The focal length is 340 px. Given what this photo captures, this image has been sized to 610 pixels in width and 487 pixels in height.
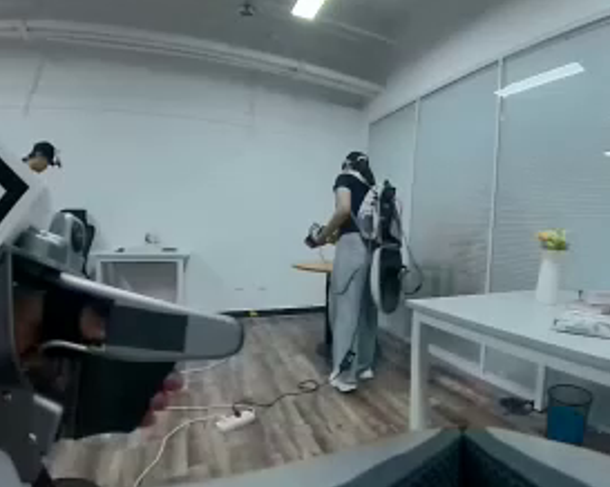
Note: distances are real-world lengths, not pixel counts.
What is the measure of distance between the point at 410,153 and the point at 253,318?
2.61 metres

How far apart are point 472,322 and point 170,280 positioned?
3.53 meters

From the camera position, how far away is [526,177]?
181.7cm

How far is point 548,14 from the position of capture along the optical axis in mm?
1655

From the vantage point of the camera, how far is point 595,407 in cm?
122.0

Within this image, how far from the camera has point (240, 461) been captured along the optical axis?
1498mm

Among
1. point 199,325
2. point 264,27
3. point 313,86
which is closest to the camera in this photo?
point 199,325

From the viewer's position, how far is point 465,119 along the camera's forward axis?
8.053ft

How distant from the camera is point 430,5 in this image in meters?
3.12

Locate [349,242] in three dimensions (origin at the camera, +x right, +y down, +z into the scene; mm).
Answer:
(282, -8, 2237)

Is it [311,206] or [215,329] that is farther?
[311,206]

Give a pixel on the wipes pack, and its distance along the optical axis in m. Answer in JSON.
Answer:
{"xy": [588, 327], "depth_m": 0.649}

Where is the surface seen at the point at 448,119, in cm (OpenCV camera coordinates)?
(116.0, -111.4, 269.1)

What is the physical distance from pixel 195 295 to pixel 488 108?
3.58m

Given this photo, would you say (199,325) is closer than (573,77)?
Yes

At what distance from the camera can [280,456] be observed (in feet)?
4.96

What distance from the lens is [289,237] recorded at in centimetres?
432.6

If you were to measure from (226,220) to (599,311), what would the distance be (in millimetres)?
3873
